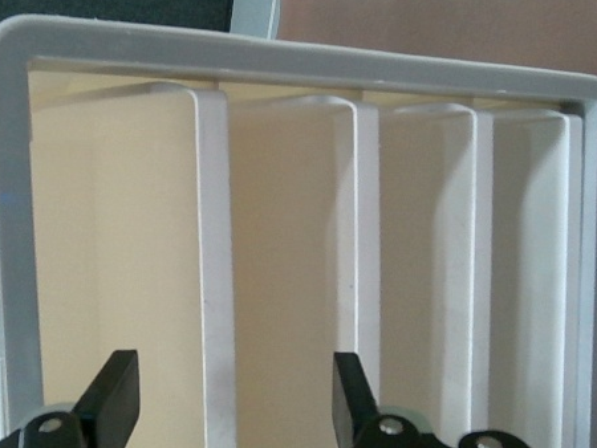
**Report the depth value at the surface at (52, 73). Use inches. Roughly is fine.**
I'd say 6 in.

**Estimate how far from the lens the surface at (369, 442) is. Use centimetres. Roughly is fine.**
The camera is 11 cm from the surface at (369, 442).

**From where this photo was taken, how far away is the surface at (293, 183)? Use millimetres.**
Close to 229 mm.

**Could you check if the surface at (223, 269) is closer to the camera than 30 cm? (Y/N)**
Y

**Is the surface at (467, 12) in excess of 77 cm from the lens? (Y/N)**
N

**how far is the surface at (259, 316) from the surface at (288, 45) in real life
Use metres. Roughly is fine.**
0.12 m or so.

